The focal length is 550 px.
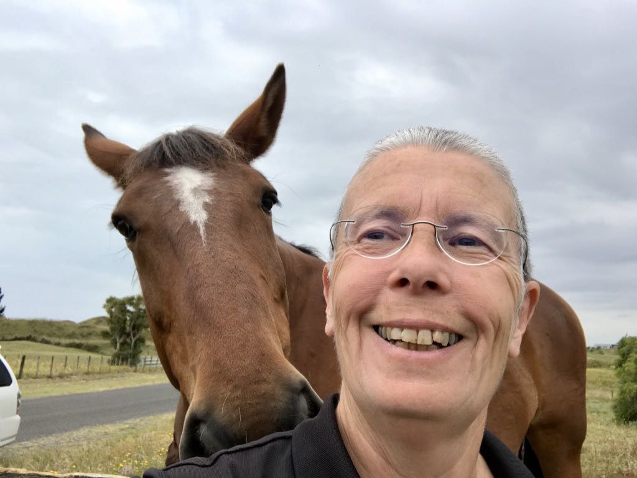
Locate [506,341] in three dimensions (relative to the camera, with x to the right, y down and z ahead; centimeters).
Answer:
(56, 30, 161)

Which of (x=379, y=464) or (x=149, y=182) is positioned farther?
(x=149, y=182)

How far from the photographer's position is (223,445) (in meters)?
2.26

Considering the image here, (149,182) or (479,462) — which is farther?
(149,182)

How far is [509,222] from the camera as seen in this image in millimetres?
1772

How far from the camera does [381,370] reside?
1.46 m

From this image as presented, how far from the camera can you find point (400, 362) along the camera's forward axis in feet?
4.72

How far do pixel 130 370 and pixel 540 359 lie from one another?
41.0 m

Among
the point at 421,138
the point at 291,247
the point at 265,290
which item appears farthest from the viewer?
the point at 291,247

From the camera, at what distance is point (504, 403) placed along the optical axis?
4.36 meters

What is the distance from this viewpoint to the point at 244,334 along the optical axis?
2537 mm

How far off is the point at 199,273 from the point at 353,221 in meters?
1.31

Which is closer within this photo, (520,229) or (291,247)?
(520,229)

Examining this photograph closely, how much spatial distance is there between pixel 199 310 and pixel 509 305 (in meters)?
1.60

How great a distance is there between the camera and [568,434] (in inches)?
215

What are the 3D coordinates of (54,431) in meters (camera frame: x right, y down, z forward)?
(-6.41, 4.67, 13.27)

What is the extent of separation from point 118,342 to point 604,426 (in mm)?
42855

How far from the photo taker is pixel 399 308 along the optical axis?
1462mm

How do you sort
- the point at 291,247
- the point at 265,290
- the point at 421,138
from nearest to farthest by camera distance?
the point at 421,138, the point at 265,290, the point at 291,247

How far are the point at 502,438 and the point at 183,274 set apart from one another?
296cm

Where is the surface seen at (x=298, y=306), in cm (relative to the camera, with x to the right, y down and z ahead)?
(-15, 53, 423)

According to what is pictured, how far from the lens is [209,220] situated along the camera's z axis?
301cm

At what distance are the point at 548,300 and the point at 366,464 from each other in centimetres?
441
